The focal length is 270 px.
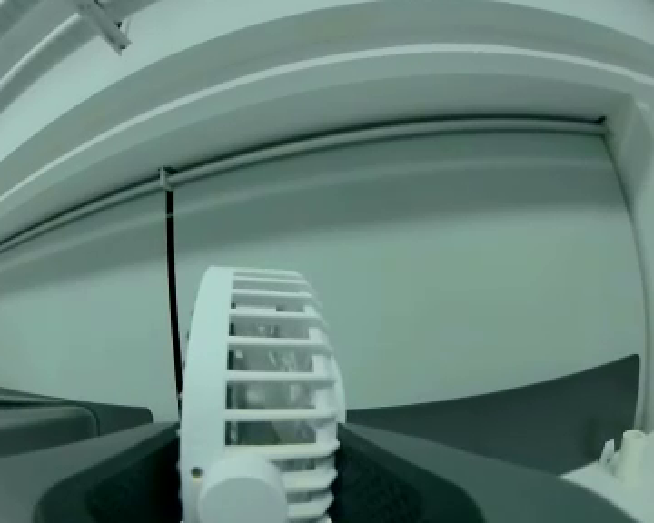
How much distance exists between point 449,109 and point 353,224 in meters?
0.51

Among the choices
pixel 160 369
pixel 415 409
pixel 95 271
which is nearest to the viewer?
pixel 415 409

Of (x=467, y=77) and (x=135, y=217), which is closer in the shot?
(x=467, y=77)

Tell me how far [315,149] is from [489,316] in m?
0.74

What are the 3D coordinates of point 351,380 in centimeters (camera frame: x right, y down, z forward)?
(7.9, 33.4, 74.2)

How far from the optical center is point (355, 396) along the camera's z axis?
0.73 m

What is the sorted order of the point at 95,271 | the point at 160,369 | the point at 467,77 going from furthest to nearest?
the point at 95,271 > the point at 160,369 > the point at 467,77

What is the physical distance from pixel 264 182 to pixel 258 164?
0.07 meters

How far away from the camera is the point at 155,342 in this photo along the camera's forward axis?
79.5cm

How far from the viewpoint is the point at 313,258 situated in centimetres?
81.8

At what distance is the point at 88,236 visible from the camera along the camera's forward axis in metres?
0.89

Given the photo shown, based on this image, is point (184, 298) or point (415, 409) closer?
point (415, 409)

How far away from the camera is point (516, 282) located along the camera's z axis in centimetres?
77.5

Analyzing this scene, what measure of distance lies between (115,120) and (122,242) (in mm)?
471

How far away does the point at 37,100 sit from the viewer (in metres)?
0.70

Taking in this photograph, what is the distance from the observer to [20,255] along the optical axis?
35.39 inches

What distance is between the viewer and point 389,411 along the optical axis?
1.562 ft

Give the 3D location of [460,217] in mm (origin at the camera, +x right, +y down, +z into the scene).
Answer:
(404, -137, 822)

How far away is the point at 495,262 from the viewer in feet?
2.59

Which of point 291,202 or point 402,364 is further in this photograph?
point 291,202

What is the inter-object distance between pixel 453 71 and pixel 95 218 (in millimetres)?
1387

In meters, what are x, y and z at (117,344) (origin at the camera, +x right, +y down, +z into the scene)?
(-0.772, 0.300, 0.795)

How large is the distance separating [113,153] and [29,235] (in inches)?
32.85
